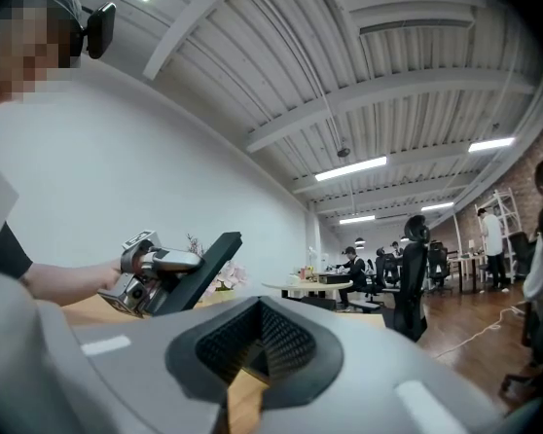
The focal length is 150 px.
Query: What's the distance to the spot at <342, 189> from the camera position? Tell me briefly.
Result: The camera depth at the spot at <342, 189> is 4.2 meters.
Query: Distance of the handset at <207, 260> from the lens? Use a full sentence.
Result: From the lens, the handset at <207, 260> is about 0.2 meters away.
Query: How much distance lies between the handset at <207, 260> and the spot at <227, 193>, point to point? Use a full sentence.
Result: The distance separating the handset at <207, 260> and the spot at <227, 193> is roughly 1.9 meters.
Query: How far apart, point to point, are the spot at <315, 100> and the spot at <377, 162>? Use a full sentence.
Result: The segment joining the spot at <315, 100> and the spot at <377, 162> has a length of 1.3 meters.
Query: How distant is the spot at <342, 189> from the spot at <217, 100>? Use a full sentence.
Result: The 3D distance between the spot at <217, 100> and the spot at <342, 189> comes to 3.9 meters.
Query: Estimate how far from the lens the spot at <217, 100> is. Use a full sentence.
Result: Measured from the camera, the spot at <217, 100> is 1.7 meters away.
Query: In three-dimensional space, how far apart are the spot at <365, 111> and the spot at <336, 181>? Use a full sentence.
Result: The distance from the spot at <365, 111> to the spot at <336, 181> is 1.8 meters.
